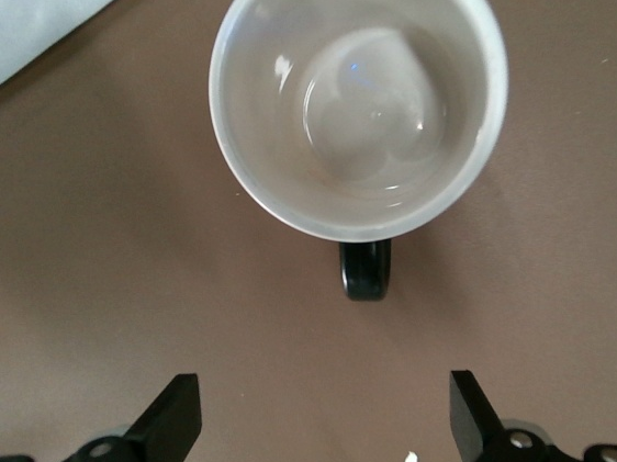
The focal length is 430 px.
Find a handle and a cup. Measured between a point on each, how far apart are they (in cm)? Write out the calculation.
Handle: at (365, 260), depth: about 19.4 cm
Cup: at (359, 68), depth: about 21.2 cm
Difference across the image: about 9.4 cm
Depth difference = 21.2 - 19.4 = 1.8 cm
Distance = sqrt(difference across the image^2 + depth difference^2) = sqrt(9.4^2 + 1.8^2) = 9.6 cm
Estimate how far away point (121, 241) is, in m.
0.248
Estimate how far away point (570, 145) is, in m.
0.207
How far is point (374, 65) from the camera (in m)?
0.211
